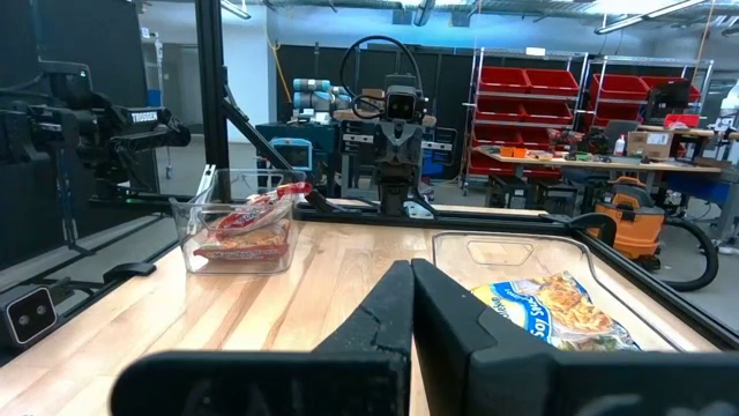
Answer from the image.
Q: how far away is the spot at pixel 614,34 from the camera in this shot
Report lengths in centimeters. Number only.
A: 474.8
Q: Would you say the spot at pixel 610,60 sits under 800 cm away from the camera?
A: Yep
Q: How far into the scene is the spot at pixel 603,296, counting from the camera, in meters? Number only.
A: 0.512
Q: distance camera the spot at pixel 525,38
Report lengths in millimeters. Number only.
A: 4892
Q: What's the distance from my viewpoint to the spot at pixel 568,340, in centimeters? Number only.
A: 24.2
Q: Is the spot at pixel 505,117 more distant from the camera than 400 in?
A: Nope
